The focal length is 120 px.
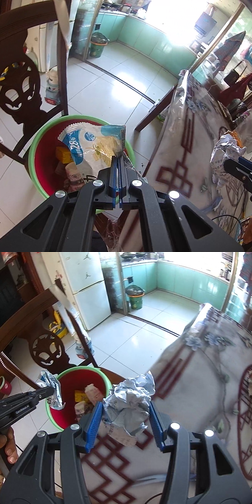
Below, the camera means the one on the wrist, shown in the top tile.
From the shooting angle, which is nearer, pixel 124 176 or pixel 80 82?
pixel 124 176

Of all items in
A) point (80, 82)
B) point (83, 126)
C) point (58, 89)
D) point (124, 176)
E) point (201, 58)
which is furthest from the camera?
point (80, 82)

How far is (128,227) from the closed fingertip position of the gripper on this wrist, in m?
0.14

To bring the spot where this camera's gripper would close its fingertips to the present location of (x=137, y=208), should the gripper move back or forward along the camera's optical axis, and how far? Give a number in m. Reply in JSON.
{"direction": "back", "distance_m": 0.062}

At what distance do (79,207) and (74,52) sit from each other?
1.89 metres

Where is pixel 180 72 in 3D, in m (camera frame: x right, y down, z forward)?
(0.343, -0.333, 0.632)

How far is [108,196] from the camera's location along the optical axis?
0.07 metres

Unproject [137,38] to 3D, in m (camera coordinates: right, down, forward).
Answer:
(0.296, -1.897, 2.068)

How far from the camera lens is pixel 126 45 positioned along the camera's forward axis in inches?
90.03

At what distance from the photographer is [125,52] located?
2.06m

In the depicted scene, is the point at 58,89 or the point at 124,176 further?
the point at 58,89

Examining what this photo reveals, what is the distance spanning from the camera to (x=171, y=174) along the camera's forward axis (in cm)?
21.7

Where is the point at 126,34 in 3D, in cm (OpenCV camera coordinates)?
(4.6, -203.5, 207.4)

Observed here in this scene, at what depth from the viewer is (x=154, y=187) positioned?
0.20 m

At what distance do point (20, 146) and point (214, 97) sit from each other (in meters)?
1.55

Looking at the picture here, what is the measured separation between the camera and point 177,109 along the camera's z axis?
0.37 meters

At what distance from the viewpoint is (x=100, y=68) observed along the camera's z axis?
148.8 cm

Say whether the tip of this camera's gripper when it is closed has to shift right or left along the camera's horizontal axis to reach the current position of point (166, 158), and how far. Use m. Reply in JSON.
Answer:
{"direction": "right", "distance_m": 0.099}

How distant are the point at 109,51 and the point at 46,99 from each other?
190.6 centimetres

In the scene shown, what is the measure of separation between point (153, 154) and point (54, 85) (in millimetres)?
454

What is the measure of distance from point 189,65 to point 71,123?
2.62 meters

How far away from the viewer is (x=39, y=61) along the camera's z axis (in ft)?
3.12

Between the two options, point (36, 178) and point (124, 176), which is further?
point (36, 178)

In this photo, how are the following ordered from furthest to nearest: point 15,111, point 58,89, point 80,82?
point 80,82, point 58,89, point 15,111

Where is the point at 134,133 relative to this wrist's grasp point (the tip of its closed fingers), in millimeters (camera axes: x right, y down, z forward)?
(96, 33, 1033)

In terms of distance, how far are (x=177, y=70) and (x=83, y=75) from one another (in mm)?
1993

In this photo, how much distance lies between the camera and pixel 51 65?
1132 mm
